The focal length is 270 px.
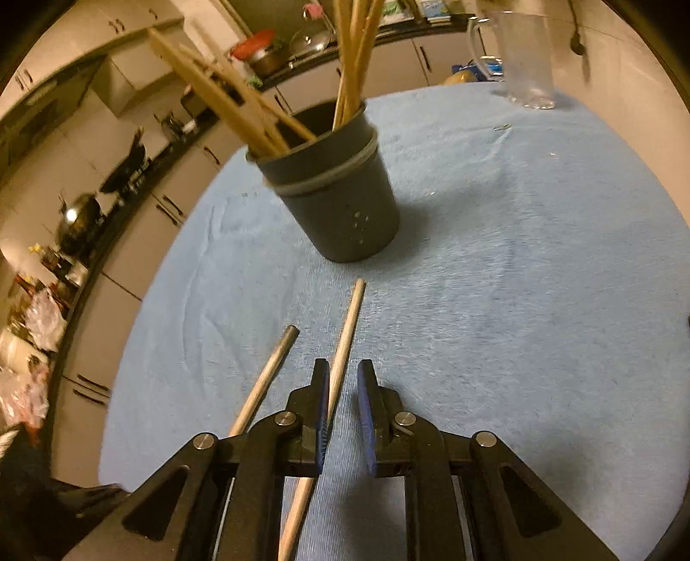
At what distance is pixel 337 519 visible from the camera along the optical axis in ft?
0.37

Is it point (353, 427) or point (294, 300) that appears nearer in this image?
point (353, 427)

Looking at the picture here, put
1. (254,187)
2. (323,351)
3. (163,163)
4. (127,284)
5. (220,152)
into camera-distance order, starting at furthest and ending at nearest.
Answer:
(220,152)
(163,163)
(127,284)
(254,187)
(323,351)

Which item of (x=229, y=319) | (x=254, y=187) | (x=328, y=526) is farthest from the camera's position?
(x=254, y=187)

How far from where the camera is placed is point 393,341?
0.16 m

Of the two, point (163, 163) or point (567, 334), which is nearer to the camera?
point (567, 334)

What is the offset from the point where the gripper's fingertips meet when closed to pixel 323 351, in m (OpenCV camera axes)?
(-0.013, -0.001, 0.047)

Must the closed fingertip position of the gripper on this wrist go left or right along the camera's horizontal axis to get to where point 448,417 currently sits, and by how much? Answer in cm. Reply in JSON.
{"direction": "right", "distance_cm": 5.7}

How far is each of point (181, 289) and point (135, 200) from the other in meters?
0.88

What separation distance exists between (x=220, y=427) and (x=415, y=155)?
0.32 meters

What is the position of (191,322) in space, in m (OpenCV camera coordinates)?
(-0.159, 0.025, 0.252)

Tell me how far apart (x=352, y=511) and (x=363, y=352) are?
0.10 meters

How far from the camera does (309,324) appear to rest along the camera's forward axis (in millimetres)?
193

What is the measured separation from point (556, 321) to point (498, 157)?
17.5 cm

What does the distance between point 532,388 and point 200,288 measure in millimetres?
324

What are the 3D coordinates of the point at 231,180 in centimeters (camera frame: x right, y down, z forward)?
(-19.6, -21.4, 41.8)

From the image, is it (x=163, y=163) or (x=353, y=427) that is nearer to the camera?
(x=353, y=427)

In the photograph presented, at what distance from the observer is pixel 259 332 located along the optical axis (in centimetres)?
20.8

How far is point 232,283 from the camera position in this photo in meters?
0.26

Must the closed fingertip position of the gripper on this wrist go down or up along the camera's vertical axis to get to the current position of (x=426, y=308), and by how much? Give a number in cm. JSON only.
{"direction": "up", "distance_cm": 3.1}

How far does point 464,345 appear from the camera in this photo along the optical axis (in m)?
0.14

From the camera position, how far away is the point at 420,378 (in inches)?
5.57

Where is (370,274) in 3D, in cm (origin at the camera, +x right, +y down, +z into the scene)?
(2.2, -1.8, 19.4)

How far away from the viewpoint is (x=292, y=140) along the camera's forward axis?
15.8 cm

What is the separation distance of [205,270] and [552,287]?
0.34m

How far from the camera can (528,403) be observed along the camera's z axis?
10.7 cm

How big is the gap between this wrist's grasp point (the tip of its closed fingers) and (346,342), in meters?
0.04
